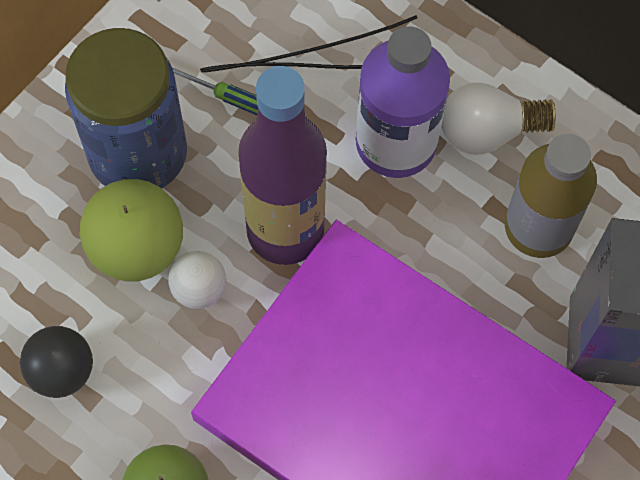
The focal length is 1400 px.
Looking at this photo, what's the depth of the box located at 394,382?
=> approx. 39.6 inches
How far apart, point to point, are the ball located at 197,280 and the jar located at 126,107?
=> approx. 5.5 inches
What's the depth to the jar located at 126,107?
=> approx. 38.0 inches
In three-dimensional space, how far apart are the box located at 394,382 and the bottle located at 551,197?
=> approx. 6.8 inches
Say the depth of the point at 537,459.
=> approx. 38.8 inches
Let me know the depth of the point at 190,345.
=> approx. 41.0 inches
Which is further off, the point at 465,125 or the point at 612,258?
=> the point at 465,125
